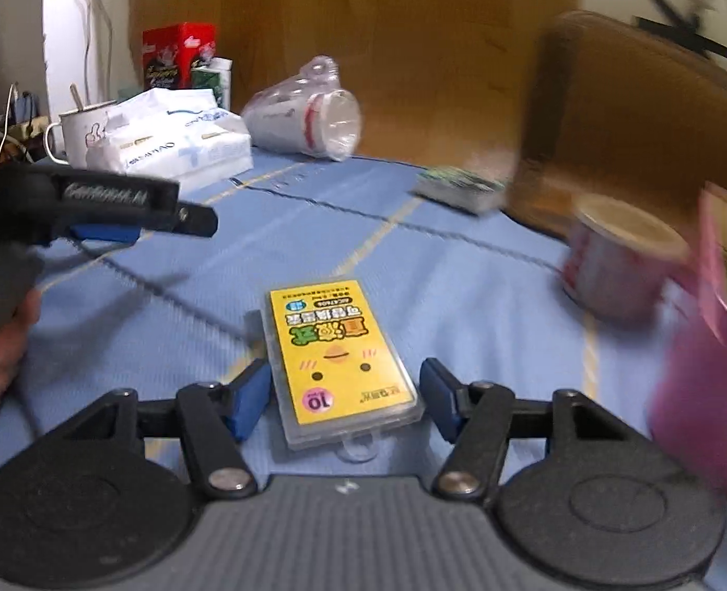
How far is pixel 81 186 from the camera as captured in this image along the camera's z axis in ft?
0.360

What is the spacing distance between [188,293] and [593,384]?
0.688ft

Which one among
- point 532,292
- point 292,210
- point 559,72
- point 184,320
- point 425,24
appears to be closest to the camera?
point 184,320

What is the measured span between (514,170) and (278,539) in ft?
1.462

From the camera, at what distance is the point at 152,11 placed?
1.538 ft

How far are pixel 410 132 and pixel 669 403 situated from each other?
42.5cm

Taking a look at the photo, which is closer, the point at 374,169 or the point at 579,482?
the point at 579,482

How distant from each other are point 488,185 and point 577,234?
5.01 inches

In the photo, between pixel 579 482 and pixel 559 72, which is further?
pixel 559 72

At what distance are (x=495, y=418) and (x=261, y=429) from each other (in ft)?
0.260

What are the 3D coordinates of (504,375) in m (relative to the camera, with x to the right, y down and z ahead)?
(0.062, 0.036, 0.161)

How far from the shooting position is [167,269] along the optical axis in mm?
214

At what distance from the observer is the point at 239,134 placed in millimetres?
344

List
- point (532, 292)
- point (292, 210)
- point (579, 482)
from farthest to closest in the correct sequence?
point (292, 210)
point (532, 292)
point (579, 482)

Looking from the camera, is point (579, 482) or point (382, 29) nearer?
point (579, 482)

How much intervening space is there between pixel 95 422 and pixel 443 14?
49.4cm

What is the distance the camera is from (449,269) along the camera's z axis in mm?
232

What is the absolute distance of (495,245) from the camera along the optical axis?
0.263m

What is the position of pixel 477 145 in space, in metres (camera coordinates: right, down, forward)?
(0.140, -0.179, 0.432)

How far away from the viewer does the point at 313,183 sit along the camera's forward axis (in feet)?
1.152

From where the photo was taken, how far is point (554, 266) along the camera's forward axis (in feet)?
0.802

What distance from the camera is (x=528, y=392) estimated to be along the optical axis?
15.4 cm

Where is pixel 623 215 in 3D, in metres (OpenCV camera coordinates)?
(0.166, -0.049, 0.204)
